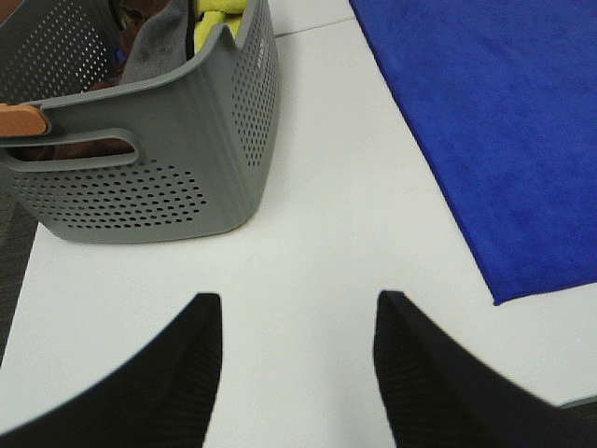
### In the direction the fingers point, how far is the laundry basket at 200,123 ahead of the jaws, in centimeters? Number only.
25.7

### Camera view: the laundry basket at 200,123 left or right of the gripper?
left

